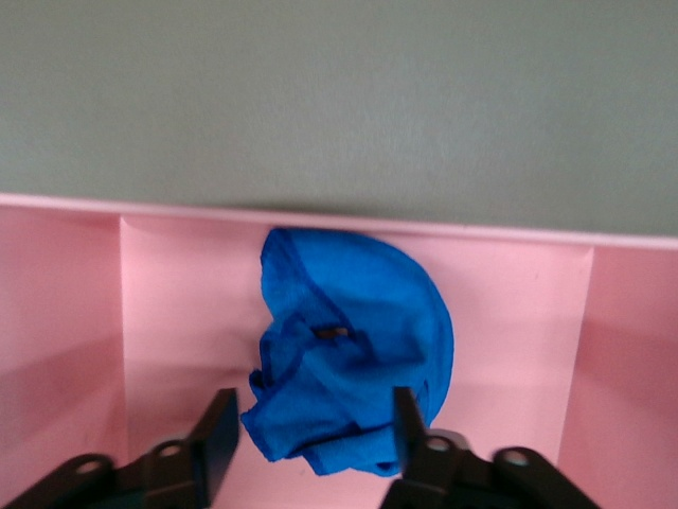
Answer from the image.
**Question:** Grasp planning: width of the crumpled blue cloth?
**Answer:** 4.7 in

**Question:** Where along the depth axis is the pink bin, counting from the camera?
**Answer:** 10.6 in

